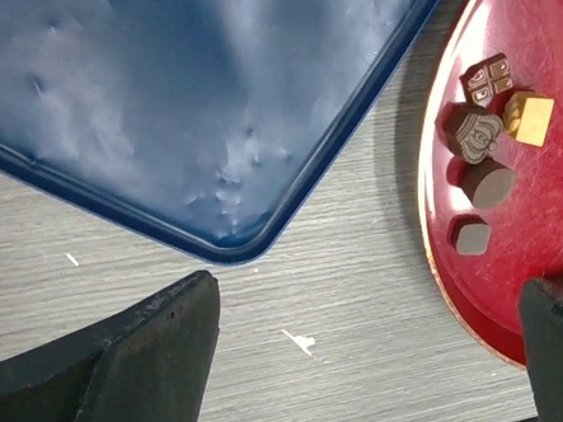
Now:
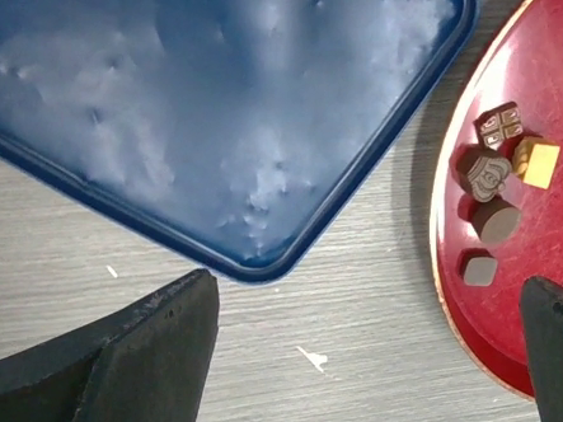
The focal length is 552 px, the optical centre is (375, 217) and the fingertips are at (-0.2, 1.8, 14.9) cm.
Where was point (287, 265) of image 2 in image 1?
[265, 242]
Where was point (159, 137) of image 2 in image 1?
[113, 106]
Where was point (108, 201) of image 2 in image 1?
[60, 181]
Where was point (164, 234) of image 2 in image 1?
[127, 214]
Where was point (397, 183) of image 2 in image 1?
[380, 148]
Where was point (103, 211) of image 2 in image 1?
[55, 192]
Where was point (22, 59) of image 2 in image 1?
out of view
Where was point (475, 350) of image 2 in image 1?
[471, 322]
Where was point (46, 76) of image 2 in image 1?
out of view
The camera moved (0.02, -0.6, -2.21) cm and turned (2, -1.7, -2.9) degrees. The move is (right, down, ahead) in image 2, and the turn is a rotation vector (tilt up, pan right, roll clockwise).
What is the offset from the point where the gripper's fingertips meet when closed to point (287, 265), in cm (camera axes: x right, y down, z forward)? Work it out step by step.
Same point in image 1: (265, 242)
Lens distortion: small
Without the rotation = (265, 242) rotated by (-2, 1.7, 2.9) degrees = (280, 256)
Parallax in y = 256 − 265 = -9 px, too small to triangulate
Estimated depth ≈ 28.5 cm
Right of the camera = (x − centre x) × depth ÷ focal length = (287 − 375) × 28.5 ÷ 552 = -4.5 cm
Down from the camera = (y − centre y) × depth ÷ focal length = (265 − 217) × 28.5 ÷ 552 = 2.5 cm
Offset = (right, down, depth) − fingertips = (-4.5, 2.5, 28.5) − (-0.2, 1.8, 14.9) = (-4.3, 0.7, 13.6) cm
Would the fingertips close on that exact spot? no
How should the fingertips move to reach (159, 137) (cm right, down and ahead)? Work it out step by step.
Same point in image 1: (113, 106)
Lens distortion: small
Without the rotation = (113, 106) rotated by (-2, 1.7, 2.9) degrees = (140, 115)
Parallax in y = 115 − 137 = -22 px
Pixels from centre = 115 − 217 = -102 px
Depth = (focal length × move down − pixels from centre × move ahead) ÷ parallax = (552 × (-0.6) − (-102) × (-2.21)) ÷ (-22) = (-331.2 − 225.42) ÷ (-22) = -556.62 ÷ (-22) = 25.3 cm
Right of the camera = (x − centre x) × depth ÷ focal length = (159 − 375) × 25.3 ÷ 552 = -9.9 cm
Down from the camera = (y − centre y) × depth ÷ focal length = (137 − 217) × 25.3 ÷ 552 = -3.7 cm
Offset = (right, down, depth) − fingertips = (-9.9, -3.7, 25.3) − (-0.2, 1.8, 14.9) = (-9.7, -5.5, 10.4) cm
Would the fingertips close on that exact spot? no
